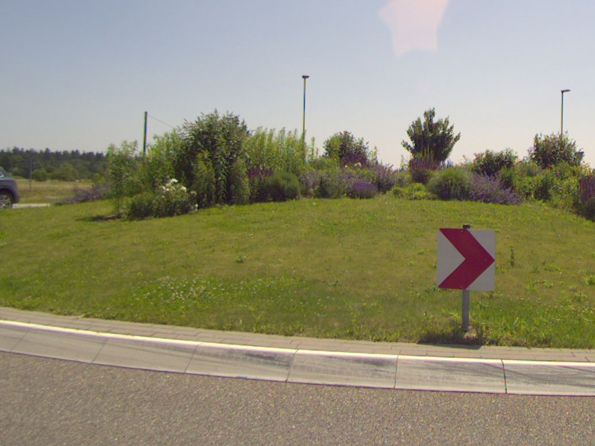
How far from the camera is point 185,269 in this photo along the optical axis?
7.56m

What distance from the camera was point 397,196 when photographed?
1194cm

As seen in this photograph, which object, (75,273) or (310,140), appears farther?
(310,140)

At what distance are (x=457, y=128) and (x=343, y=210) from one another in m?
35.1

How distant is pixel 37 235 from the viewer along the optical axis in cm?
1021

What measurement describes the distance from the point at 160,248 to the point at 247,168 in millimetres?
4244

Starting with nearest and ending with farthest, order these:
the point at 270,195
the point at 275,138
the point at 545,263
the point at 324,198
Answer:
the point at 545,263
the point at 324,198
the point at 270,195
the point at 275,138

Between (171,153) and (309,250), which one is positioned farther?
(171,153)

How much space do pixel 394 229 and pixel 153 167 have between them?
5.57 metres

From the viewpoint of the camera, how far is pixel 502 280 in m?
6.77

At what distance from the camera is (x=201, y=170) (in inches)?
471

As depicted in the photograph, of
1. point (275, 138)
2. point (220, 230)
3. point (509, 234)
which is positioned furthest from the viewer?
point (275, 138)

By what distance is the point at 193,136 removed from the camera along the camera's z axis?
12.9 meters

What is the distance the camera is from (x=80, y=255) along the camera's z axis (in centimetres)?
855

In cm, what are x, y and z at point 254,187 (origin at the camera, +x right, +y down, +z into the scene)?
(-87, -72, 1290)

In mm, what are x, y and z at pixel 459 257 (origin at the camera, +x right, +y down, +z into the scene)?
(1378, 285, 5045)

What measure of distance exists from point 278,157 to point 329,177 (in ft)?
6.09

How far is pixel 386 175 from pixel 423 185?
141 cm

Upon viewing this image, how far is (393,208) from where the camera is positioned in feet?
34.9

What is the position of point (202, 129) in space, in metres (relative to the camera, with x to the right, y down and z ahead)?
(-1.98, -1.93, 13.28)

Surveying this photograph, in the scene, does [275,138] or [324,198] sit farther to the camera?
[275,138]

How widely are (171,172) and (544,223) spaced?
25.2ft

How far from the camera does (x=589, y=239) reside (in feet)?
28.7
